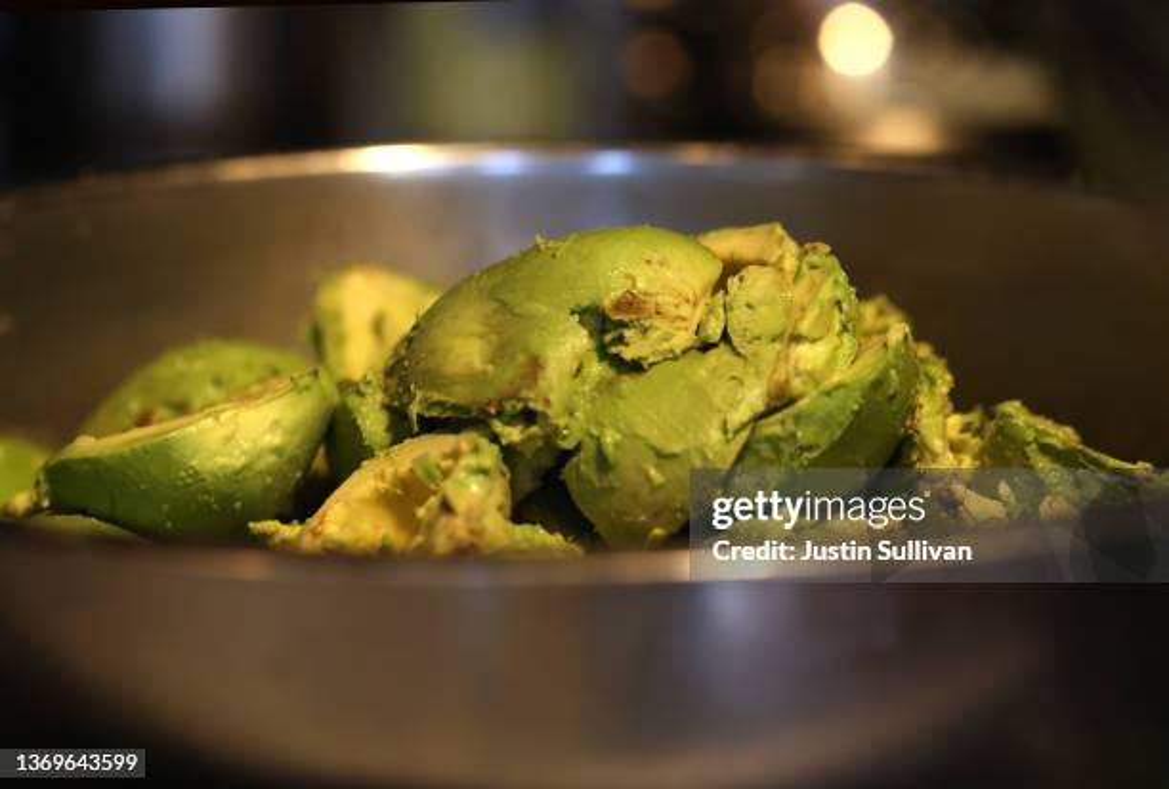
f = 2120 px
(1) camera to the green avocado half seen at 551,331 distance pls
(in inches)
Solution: 20in
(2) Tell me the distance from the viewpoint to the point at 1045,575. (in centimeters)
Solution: 43cm
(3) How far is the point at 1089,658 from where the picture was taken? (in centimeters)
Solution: 44cm
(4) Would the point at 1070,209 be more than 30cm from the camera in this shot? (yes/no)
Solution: Yes
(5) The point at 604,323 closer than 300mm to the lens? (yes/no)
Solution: No
